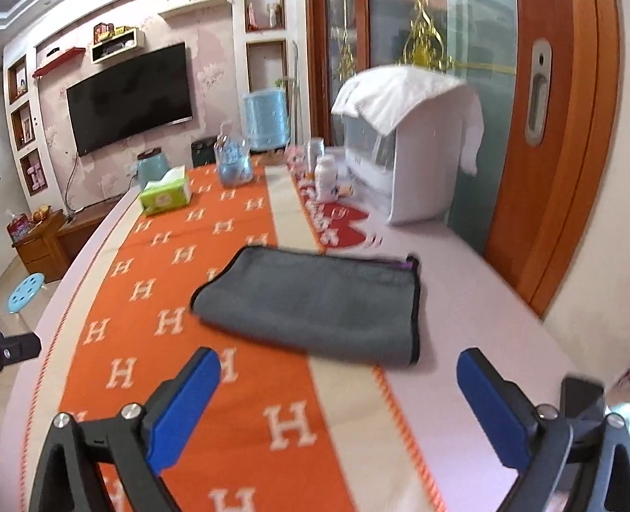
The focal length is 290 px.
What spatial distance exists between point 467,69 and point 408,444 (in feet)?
1.983

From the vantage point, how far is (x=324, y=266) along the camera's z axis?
442 millimetres

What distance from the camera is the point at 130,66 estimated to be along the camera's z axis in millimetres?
1489

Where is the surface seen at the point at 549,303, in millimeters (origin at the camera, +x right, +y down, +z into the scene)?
(337, 67, 313)

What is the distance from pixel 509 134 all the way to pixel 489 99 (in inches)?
3.02

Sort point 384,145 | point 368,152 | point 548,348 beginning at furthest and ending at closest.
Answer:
point 368,152 > point 384,145 > point 548,348

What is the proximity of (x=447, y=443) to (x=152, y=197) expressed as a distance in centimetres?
78.5

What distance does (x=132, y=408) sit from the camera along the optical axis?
0.230 feet

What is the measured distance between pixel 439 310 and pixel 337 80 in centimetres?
139.0

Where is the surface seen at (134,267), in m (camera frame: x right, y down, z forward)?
(-0.361, 0.020, 0.497)

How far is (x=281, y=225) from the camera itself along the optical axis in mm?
575

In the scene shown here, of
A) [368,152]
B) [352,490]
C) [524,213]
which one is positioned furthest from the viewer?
[368,152]

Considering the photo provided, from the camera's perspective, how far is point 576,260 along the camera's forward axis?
258 mm

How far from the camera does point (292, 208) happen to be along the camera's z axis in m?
0.635

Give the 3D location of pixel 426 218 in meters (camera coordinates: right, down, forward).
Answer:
(0.231, -0.079, 0.567)

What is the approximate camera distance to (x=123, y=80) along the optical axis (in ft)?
5.013

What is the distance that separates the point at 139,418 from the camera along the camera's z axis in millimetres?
67

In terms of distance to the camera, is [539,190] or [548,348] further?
[539,190]

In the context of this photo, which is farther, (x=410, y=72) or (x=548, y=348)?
(x=410, y=72)

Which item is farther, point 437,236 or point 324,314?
point 437,236

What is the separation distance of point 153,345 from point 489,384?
395 millimetres

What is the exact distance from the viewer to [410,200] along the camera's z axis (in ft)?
1.648

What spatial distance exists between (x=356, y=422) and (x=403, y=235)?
1.190ft
